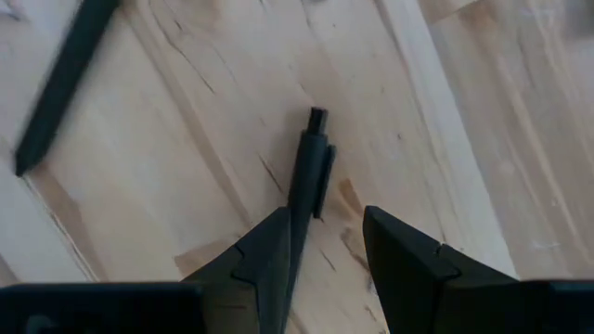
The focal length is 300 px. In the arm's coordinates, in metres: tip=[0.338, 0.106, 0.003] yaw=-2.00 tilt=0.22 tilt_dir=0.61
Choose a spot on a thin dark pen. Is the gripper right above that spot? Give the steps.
Thin dark pen: at (309, 172)
Spot straight below the gripper: (335, 207)
Gap right in the image ≈ -0.009 m
Gap up in the image ≈ 0.016 m
Image right, in the arm's axes = (cos(yaw), sin(yaw)) = (cos(-2.00), sin(-2.00)) = (-0.416, -0.909)
Image up, in the arm's axes = (-sin(yaw), cos(yaw)) = (0.909, -0.416)
Move = gap right × image right + gap up × image up = -0.009 × (-0.416, -0.909) + 0.016 × (0.909, -0.416) = (0.018, 0.002) m
Target = tip + move = (0.338, 0.106) + (0.018, 0.002) = (0.356, 0.108) m
Distance to move = √(0.018² + 0.002²) = 0.018 m
Lined up (within 0.02 m)? 0.018 < 0.02, so yes
